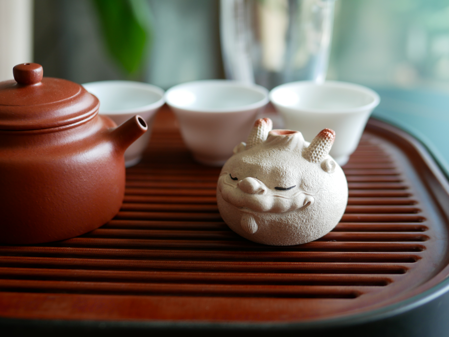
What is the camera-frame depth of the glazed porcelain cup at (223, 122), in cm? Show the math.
Edge pixels: (165, 100), (268, 100)
True size parallel to the image plane ≈ 6.4 cm
Apparent size = 268 - 165 = 103 px
Focal length ≈ 650 px
Distance = focal length · true size / apparent size = 650 · 6.4 / 103 = 40.4 cm
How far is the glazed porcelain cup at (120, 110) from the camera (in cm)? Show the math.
Edge pixels: (126, 80), (126, 167)
True size parallel to the image plane ≈ 5.3 cm
Apparent size = 167 - 80 = 87 px
Distance = focal length · true size / apparent size = 650 · 5.3 / 87 = 39.6 cm
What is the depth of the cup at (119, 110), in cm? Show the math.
Edge pixels: (126, 80), (126, 167)
True size parallel to the image plane ≈ 5.3 cm
Apparent size = 167 - 80 = 87 px
Distance = focal length · true size / apparent size = 650 · 5.3 / 87 = 39.6 cm
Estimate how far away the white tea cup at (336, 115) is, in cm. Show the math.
Edge pixels: (272, 89), (357, 145)
True size parallel to the image plane ≈ 6.2 cm
Apparent size = √((357 - 272)² + (145 - 89)²) = 102 px
Distance = focal length · true size / apparent size = 650 · 6.2 / 102 = 39.5 cm
